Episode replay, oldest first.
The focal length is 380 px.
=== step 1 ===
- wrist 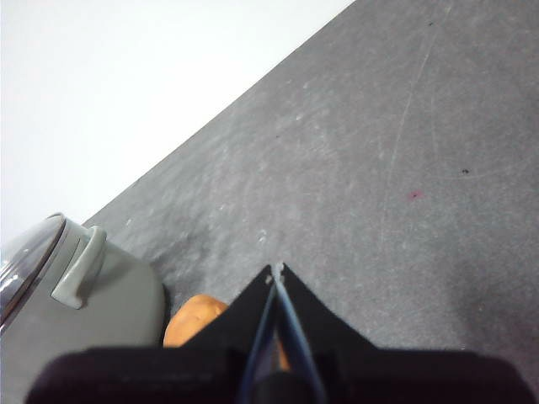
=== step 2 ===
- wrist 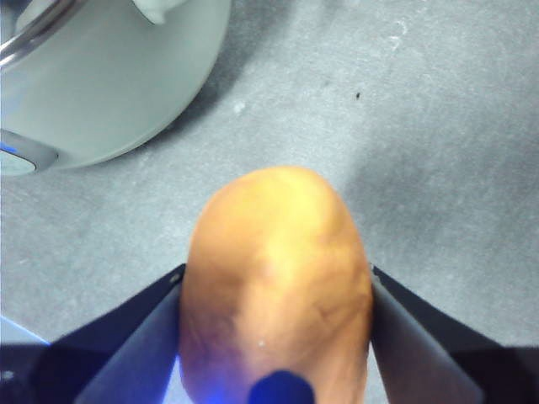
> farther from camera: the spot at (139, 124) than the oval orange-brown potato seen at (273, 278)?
Yes
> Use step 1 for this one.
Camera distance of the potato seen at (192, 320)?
Maybe 26.3 centimetres.
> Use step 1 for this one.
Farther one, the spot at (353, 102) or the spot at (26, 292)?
The more distant is the spot at (353, 102).
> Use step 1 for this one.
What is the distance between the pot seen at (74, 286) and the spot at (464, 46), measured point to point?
Straight line: 39.8 centimetres.
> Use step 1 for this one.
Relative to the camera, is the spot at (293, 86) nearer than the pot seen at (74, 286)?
No
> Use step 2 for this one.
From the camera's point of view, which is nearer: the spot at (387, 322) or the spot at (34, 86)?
The spot at (387, 322) is closer.
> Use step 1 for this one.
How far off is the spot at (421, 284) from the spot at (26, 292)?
Somewhere around 28.2 centimetres.
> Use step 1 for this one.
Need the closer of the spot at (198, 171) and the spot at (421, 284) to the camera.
The spot at (421, 284) is nearer.
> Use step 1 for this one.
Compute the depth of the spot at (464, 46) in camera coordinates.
Estimated at 35.7 centimetres.
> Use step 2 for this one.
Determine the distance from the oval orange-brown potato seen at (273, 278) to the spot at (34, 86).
approx 15.7 centimetres
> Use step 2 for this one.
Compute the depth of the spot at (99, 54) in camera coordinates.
It's about 18.1 centimetres away.
